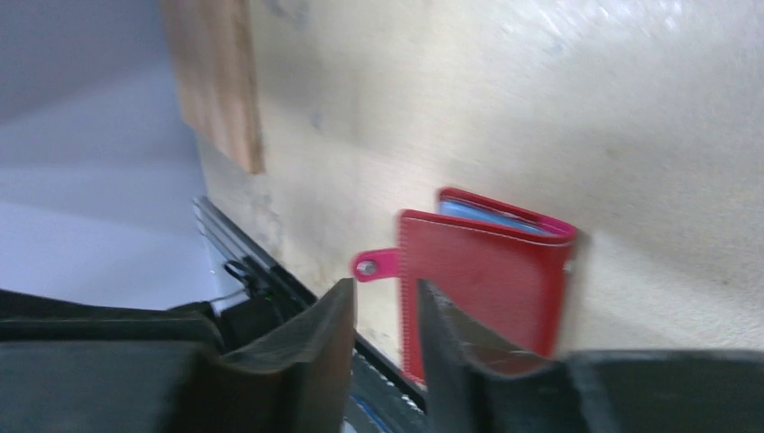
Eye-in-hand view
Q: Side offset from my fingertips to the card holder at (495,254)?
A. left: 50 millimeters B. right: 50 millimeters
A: B.
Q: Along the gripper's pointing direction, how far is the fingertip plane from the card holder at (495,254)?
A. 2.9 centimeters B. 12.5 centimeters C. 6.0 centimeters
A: A.
